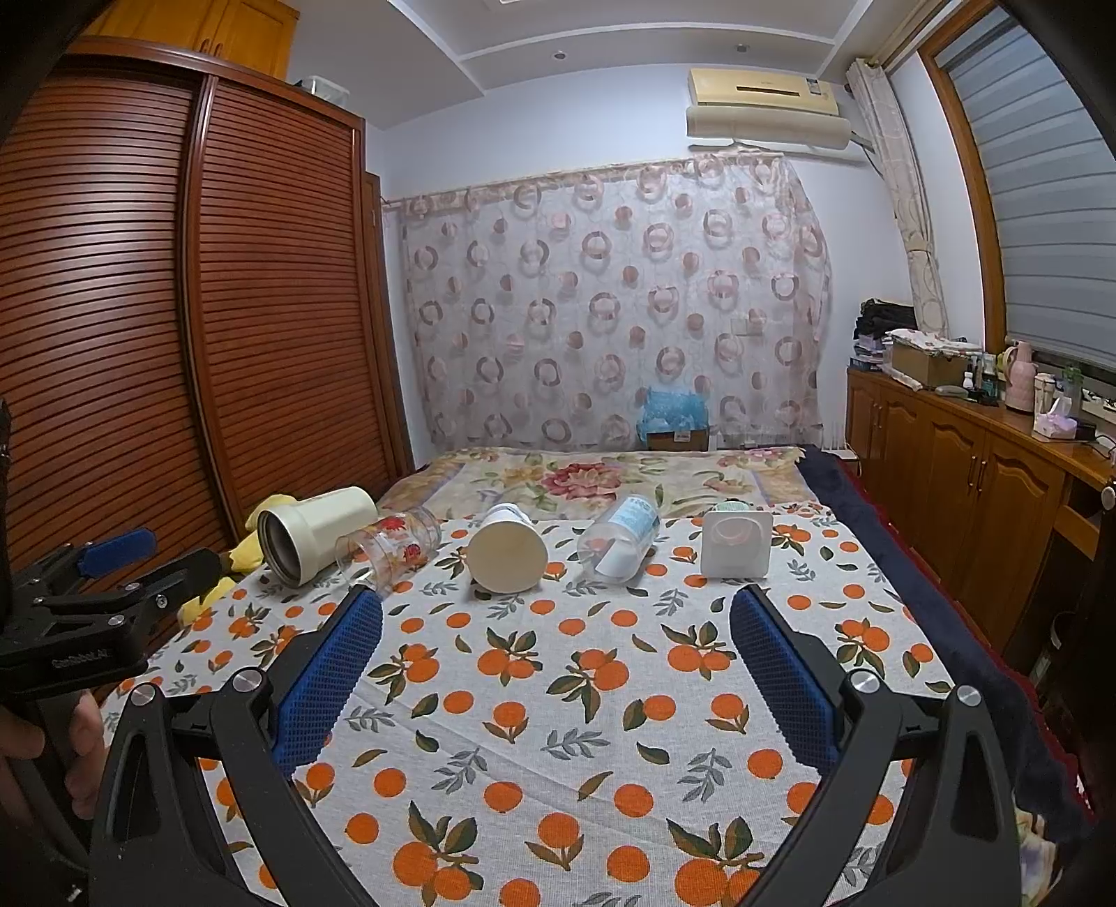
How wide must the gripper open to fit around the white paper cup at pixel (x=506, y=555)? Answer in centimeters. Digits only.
6.9
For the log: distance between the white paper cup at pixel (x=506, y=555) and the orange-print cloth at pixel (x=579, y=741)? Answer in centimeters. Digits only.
18.1
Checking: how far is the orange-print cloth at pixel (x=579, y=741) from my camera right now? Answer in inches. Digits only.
8.5
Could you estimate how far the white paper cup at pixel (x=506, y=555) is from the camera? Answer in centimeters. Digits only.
36.5
